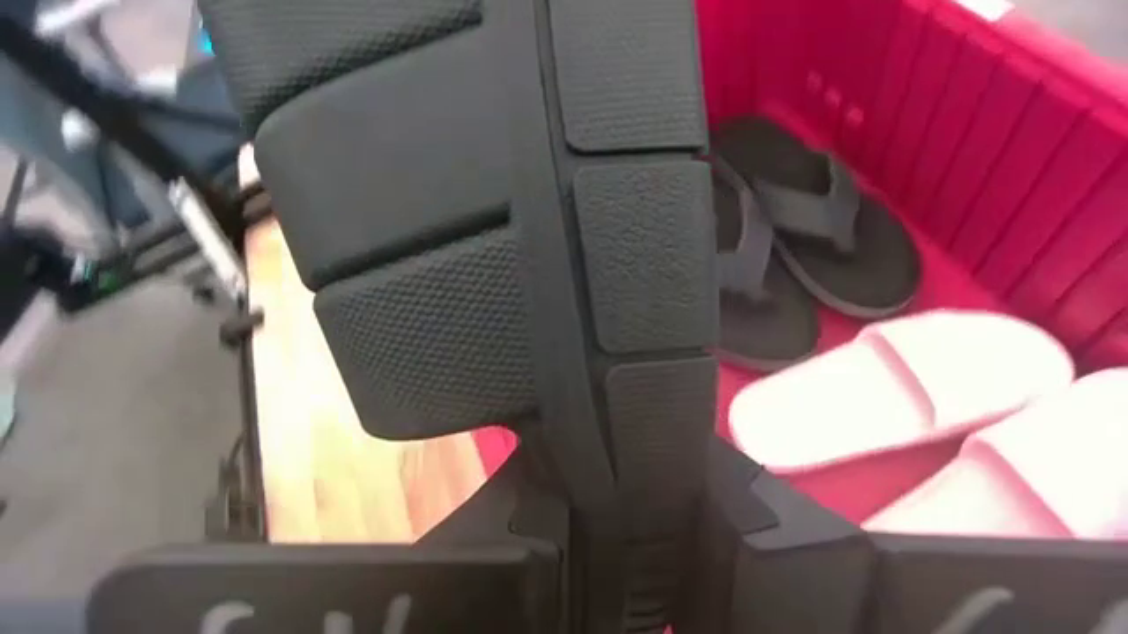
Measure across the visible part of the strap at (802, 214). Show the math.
Real size ≈ 7.6 cm
Edge pixels: (772, 224), (858, 198)
Apparent size = √((858 − 772)² + (224 − 198)²) = 90 px
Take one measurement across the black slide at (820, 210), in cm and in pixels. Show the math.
Real size ≈ 9.2 cm
Edge pixels: (779, 253), (852, 179)
Apparent size = √((852 − 779)² + (253 − 179)²) = 104 px
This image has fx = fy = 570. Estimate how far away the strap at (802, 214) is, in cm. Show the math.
Distance = focal length × real size ÷ apparent size = 570 × 7.6 ÷ 90 = 48.1 cm
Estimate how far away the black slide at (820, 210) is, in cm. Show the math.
Distance = focal length × real size ÷ apparent size = 570 × 9.2 ÷ 104 = 50.4 cm
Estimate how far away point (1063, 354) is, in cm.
43.2
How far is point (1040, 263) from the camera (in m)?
0.429
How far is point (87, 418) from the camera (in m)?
2.006
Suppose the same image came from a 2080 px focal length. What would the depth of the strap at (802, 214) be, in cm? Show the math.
Distance = focal length × real size ÷ apparent size = 2080 × 7.6 ÷ 90 = 175.6 cm
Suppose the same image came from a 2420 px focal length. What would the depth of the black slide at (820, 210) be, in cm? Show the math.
Distance = focal length × real size ÷ apparent size = 2420 × 9.2 ÷ 104 = 214.1 cm
